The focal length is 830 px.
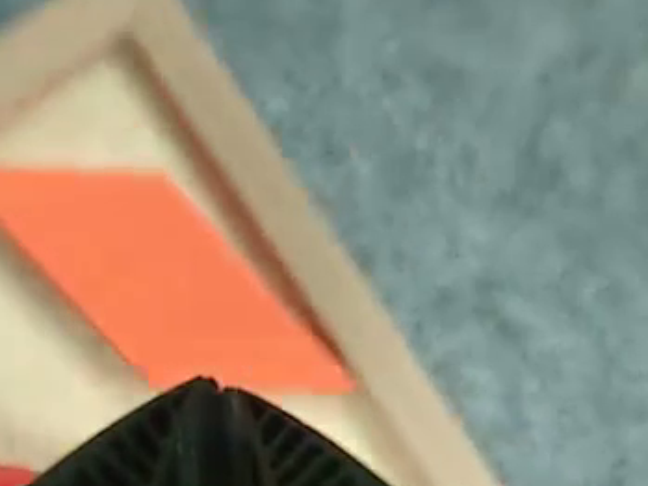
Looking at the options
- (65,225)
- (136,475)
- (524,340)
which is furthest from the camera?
(524,340)

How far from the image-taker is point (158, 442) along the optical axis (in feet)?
0.35

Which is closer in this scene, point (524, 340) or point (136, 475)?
point (136, 475)

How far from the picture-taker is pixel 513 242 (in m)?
0.16

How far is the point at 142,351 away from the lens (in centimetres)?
13.9

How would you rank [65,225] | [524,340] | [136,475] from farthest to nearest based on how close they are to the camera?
[524,340], [65,225], [136,475]

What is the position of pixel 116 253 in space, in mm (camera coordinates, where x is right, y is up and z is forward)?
(-35, -2, 139)

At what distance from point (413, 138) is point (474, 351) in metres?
0.04

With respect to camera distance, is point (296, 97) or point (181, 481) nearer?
point (181, 481)

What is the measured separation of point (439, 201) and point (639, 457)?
62 millimetres

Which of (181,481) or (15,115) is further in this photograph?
(15,115)

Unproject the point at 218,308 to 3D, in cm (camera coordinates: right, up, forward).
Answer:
(-1.8, -1.1, 14.2)

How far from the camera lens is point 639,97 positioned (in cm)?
16.4

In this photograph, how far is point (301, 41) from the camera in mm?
151

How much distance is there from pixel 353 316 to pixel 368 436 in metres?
0.02

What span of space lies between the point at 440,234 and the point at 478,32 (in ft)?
0.12

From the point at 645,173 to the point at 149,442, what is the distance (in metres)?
0.11

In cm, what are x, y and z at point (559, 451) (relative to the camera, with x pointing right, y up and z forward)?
(4.4, -3.9, 16.0)

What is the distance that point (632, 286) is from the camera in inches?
6.43

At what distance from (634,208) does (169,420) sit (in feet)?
0.33

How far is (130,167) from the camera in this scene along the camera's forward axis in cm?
14.3

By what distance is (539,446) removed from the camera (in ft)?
0.52

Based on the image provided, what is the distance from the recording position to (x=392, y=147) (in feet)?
0.51
